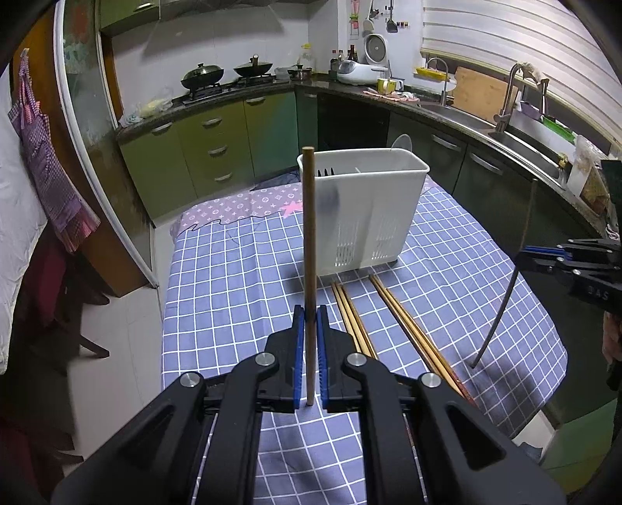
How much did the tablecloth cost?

Can't tell from the photo.

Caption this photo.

Gripper holding a chopstick in a kitchen

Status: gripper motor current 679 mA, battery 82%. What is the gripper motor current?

The gripper motor current is 679 mA.

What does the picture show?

A gripper holds a wooden chopstick upright over a table with a checked cloth, more chopsticks and a white plastic container, in a kitchen with green cabinets.

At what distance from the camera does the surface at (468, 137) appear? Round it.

about 64 cm

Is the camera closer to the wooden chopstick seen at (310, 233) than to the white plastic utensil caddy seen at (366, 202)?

yes

